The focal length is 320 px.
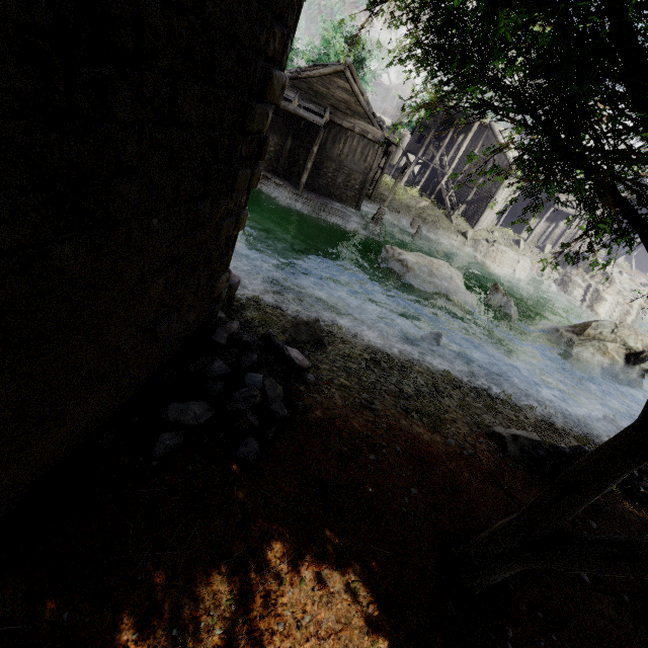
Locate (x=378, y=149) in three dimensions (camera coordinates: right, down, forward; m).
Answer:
(4.23, -13.65, 25.33)

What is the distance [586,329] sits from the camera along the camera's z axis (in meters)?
19.0

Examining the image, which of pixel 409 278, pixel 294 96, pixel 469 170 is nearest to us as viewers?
pixel 409 278

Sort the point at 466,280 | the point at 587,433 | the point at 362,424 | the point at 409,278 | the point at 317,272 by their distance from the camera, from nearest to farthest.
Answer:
1. the point at 362,424
2. the point at 587,433
3. the point at 317,272
4. the point at 409,278
5. the point at 466,280

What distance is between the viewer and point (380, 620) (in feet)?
13.1

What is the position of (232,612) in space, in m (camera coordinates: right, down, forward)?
(-1.01, 3.17, 3.57)

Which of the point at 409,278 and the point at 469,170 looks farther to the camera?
the point at 469,170

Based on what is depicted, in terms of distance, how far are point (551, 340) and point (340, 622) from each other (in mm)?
21503

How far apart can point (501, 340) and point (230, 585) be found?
1951 cm

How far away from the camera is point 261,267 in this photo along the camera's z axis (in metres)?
14.9

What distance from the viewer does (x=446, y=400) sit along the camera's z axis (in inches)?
379

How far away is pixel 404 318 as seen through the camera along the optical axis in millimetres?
15883

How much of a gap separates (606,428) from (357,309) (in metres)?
11.4

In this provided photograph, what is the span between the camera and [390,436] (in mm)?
6828

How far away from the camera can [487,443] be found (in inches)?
320

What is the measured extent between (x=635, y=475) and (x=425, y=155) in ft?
124

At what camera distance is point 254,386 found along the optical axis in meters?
5.97

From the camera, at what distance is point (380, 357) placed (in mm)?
10758

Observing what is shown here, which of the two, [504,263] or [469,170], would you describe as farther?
[469,170]

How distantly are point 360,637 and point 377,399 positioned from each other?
477 cm

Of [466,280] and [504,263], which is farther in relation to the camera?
[504,263]

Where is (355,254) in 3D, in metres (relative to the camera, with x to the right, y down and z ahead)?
(2.16, -4.69, 21.92)

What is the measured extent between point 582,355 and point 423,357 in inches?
523
